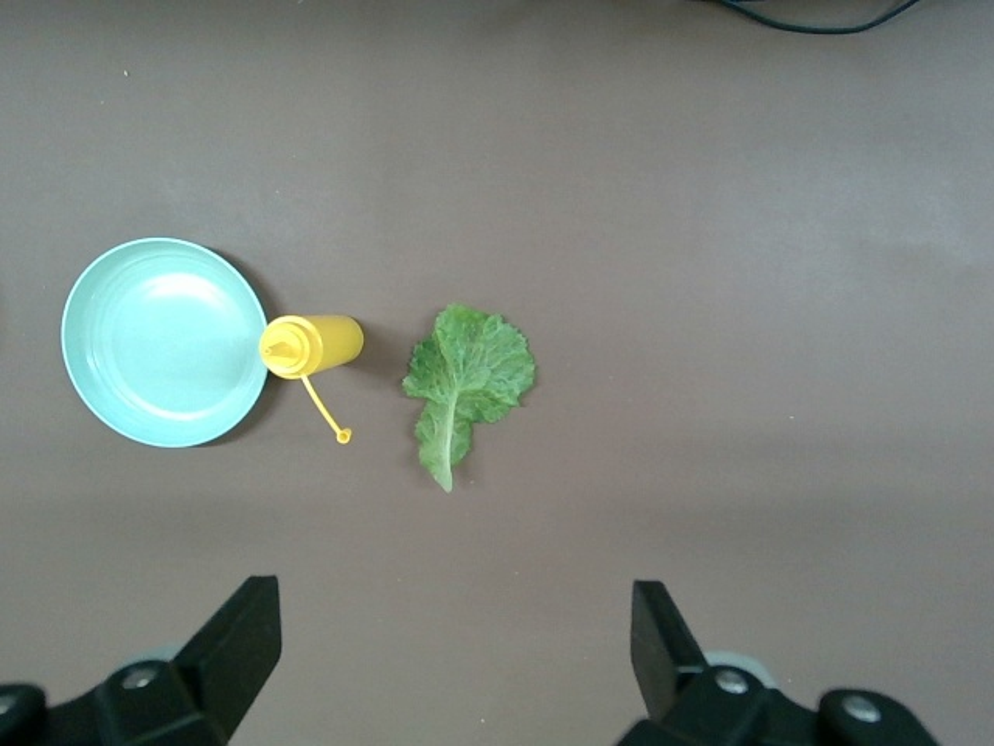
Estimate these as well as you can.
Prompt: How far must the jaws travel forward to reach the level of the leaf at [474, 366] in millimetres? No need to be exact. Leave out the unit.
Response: 413

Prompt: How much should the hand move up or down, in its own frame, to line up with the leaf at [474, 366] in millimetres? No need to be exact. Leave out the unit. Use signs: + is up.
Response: +21

